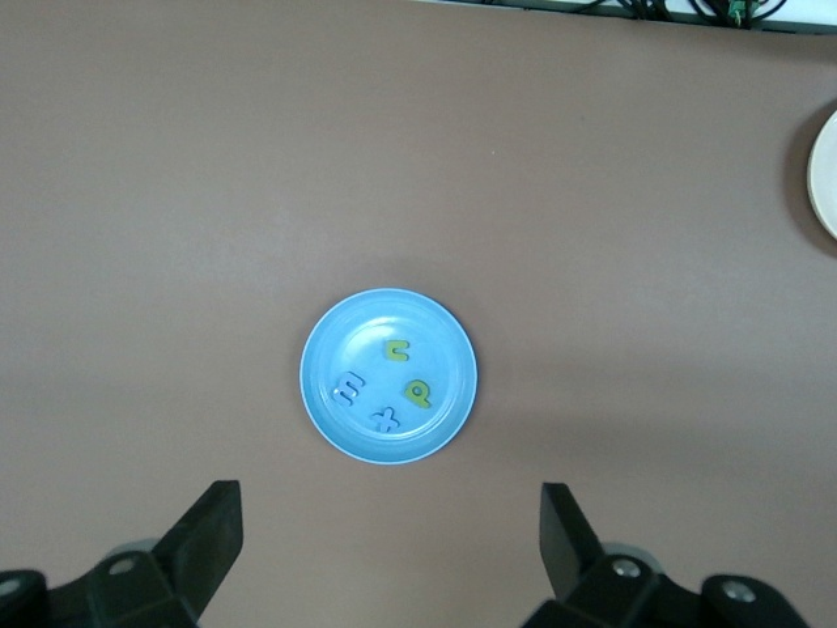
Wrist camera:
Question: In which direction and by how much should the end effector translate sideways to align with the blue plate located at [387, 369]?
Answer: left 3.1 centimetres

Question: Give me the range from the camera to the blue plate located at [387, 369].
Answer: about 58.8 centimetres

